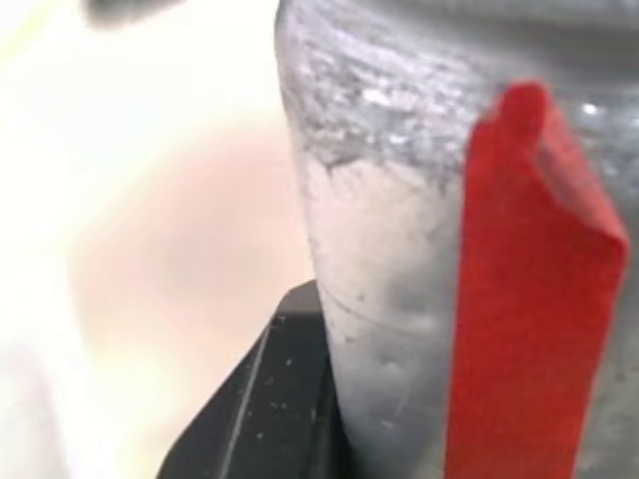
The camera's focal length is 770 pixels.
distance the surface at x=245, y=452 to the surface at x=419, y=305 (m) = 0.02
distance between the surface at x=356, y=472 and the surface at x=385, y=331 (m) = 0.02
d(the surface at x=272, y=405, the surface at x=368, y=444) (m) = 0.01
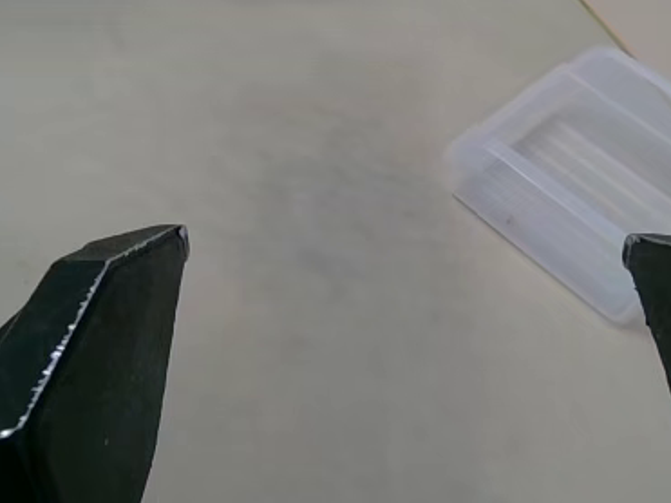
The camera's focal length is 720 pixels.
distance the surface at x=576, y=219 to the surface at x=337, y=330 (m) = 0.11
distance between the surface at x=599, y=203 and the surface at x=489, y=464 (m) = 0.14
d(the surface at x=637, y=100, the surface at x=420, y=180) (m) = 0.12
